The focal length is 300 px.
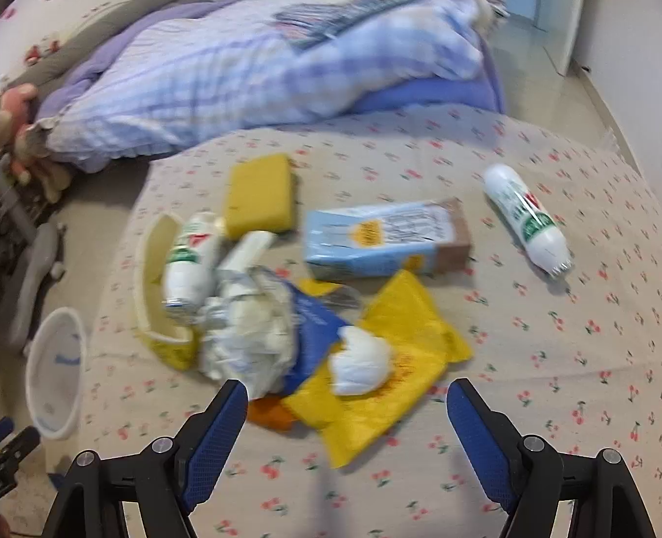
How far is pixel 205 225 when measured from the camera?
245 mm

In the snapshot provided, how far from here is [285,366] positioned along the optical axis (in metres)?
0.17

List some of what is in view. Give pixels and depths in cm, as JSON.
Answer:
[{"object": "flat yellow wrapper", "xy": [395, 375], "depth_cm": 17.6}, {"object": "bench", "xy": [591, 351], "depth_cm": 17.0}, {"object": "yellow bag", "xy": [156, 297], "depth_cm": 19.1}]

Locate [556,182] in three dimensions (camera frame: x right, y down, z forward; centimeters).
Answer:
(24.8, -10.6, 26.0)

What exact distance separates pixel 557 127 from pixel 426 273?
3.925 feet

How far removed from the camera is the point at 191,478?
5.9cm

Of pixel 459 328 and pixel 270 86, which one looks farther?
pixel 270 86

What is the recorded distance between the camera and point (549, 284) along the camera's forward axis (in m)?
0.21

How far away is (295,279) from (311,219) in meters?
0.05

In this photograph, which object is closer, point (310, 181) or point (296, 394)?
point (296, 394)

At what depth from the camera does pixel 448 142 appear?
11.84 inches

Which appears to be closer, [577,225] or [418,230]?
[418,230]

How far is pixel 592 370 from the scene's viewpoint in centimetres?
16.2

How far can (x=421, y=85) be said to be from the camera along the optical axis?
0.29m

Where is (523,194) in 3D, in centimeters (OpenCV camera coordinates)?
(16.1, -6.8, 21.4)

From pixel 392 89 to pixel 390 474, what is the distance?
0.38m

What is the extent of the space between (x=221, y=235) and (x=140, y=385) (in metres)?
0.15

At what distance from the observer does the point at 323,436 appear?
165 millimetres
